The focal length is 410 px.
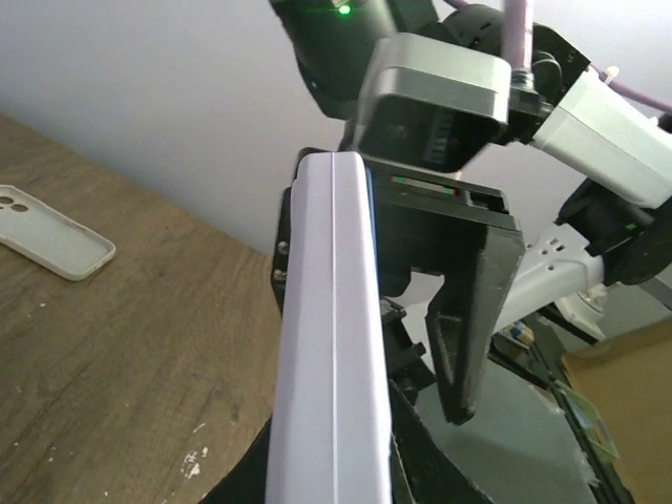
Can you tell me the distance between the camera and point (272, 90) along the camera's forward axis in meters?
0.622

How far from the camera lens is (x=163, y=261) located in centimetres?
54.5

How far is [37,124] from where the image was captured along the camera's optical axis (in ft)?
2.178

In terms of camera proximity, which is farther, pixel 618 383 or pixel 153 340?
pixel 618 383

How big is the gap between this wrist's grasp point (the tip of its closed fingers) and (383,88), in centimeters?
9.3

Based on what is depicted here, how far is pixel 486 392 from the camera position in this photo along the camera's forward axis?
28.64 inches

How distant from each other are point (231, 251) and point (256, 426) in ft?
0.972

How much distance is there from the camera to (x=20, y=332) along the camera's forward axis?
37.4 centimetres

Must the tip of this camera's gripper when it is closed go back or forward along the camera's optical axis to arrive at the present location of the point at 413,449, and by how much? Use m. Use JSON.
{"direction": "back", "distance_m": 0.034}

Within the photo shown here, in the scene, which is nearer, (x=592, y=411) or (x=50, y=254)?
(x=50, y=254)

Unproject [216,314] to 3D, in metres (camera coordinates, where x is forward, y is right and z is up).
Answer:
(0.527, -0.158, -0.075)

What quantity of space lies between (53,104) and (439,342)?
73.7 centimetres

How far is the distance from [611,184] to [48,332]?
51.6cm

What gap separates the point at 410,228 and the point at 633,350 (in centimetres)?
347.2

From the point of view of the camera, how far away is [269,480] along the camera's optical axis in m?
0.054

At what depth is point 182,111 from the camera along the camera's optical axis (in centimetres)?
64.3

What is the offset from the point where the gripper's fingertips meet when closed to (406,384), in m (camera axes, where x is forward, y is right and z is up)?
(0.318, 0.066, -0.095)

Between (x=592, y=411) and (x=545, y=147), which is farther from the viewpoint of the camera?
(x=592, y=411)

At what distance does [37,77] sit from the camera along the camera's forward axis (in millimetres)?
632

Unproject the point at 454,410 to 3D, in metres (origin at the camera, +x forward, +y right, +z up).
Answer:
(0.158, 0.044, -0.060)

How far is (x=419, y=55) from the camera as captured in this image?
12.6 cm

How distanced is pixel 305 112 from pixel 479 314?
1.778ft

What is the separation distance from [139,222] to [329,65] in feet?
1.527

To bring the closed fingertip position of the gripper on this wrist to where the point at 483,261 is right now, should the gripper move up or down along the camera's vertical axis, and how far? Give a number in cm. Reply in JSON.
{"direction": "up", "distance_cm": 3.2}

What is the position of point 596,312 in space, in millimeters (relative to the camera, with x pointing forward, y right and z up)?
(1285, 809, -179)

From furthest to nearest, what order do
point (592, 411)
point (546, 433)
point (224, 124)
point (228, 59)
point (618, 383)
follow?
point (618, 383) > point (592, 411) > point (546, 433) > point (224, 124) > point (228, 59)

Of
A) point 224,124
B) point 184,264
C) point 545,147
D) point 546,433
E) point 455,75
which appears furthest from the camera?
point 546,433
